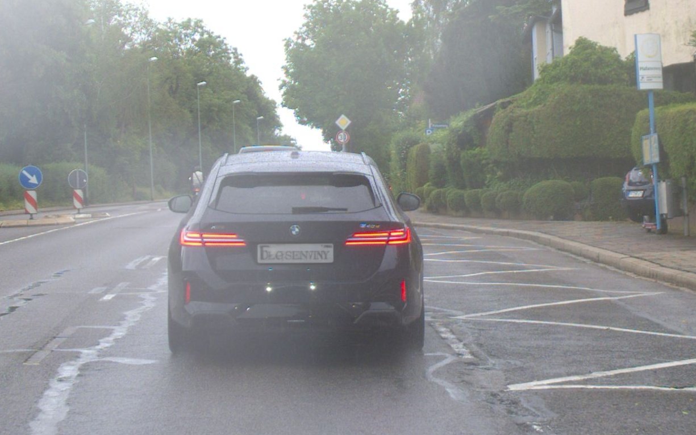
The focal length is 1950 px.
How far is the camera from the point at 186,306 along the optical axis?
13.2 m

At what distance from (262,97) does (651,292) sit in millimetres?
8755

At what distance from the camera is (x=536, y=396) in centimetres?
1185

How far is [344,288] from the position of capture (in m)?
13.2

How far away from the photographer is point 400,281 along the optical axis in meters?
13.3

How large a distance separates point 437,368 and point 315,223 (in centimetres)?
129

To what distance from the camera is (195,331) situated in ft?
43.0

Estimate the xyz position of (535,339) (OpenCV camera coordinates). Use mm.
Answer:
(1475, 958, 15389)

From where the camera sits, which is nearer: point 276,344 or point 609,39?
point 276,344

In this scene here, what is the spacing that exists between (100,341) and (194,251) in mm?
2807

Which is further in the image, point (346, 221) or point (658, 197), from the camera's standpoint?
point (658, 197)

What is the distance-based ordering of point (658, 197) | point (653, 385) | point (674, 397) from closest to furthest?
1. point (674, 397)
2. point (653, 385)
3. point (658, 197)

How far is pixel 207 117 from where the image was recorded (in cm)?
1322

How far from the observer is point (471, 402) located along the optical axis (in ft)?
37.5

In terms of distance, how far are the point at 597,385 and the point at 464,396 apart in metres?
1.02

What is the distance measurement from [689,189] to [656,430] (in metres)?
20.6

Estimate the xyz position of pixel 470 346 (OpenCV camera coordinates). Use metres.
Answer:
(0.94, 0.98, 14.97)

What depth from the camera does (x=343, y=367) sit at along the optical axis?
13189 millimetres

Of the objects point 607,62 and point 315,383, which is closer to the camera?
point 315,383

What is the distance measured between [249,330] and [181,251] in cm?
71

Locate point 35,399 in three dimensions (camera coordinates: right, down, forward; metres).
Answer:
(-1.91, 1.11, 11.93)

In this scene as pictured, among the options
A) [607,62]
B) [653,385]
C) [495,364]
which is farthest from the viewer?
[607,62]

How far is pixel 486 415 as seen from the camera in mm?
10988
